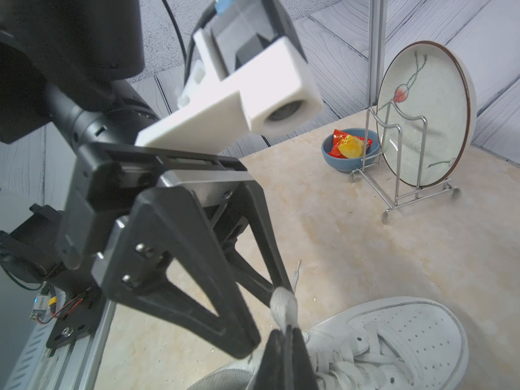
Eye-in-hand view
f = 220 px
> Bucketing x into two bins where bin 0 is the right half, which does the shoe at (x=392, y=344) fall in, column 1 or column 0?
Column 0
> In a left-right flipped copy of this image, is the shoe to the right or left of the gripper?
Left
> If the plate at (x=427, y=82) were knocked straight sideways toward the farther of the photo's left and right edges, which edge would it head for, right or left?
Left
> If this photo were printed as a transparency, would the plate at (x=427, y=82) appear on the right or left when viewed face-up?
Right
